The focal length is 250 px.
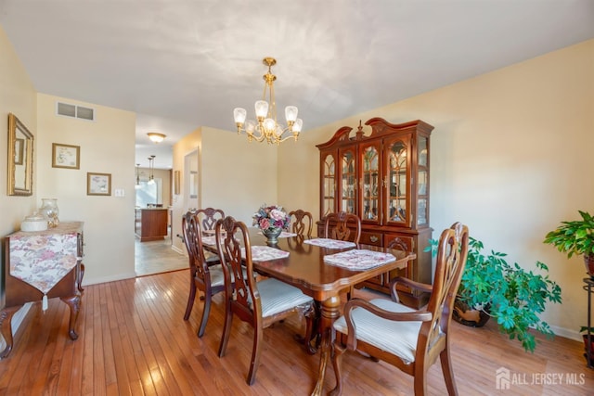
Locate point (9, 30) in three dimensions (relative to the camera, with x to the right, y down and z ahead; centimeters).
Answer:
(-219, -128, 191)

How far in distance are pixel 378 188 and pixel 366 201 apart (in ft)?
0.81

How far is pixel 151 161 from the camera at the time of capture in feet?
27.3

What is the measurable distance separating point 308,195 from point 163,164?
6879mm

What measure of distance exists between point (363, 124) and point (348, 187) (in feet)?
3.32

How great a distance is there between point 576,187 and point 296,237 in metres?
2.41

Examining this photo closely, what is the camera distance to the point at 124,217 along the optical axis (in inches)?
142

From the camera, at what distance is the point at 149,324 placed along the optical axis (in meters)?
2.28

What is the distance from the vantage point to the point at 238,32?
191cm

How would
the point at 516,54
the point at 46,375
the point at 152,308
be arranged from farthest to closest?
the point at 152,308 → the point at 516,54 → the point at 46,375

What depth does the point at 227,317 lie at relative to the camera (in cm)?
181

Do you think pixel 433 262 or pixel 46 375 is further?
pixel 433 262

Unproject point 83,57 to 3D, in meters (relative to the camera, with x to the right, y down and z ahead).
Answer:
(-1.90, -1.26, 2.24)

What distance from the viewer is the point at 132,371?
65.2 inches

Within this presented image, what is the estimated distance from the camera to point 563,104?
6.89ft

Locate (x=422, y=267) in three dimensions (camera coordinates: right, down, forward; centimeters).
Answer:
(134, 74, 267)

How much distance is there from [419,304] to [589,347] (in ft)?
3.89

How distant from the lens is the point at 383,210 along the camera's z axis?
2879 millimetres

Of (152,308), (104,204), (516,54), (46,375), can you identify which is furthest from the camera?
(104,204)

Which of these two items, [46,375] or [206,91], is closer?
[46,375]

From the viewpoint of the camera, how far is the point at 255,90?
9.46 ft

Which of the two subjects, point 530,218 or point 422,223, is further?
point 422,223

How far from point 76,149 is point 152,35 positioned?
227cm
